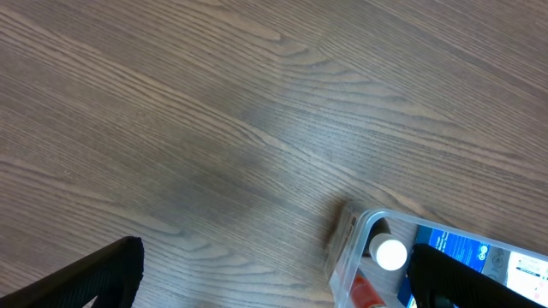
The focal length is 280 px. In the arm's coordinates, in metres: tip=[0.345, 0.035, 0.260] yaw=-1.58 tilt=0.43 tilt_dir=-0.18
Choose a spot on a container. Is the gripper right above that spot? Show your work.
Container: at (339, 264)
Going straight down, the gripper lands at: (258, 174)
Offset right in the picture ≈ 0.087 m
Offset up in the picture ≈ -0.090 m
Picture right, in the arm's axes = (cos(yaw), sin(yaw)) = (cos(-1.58), sin(-1.58)) = (-0.009, -1.000)
Picture up, in the arm's axes = (-sin(yaw), cos(yaw)) = (1.000, -0.009)
Move = offset right × picture right + offset up × picture up = 0.087 × (-0.009, -1.000) + (-0.090) × (1.000, -0.009) = (-0.091, -0.086) m
New position = tip + move = (0.345, 0.035) + (-0.091, -0.086) = (0.254, -0.051) m
Length of the move = √((-0.091)² + (-0.086)²) = 0.125 m
Lined up (within 0.02 m)? 0.125 ≥ 0.02, so no
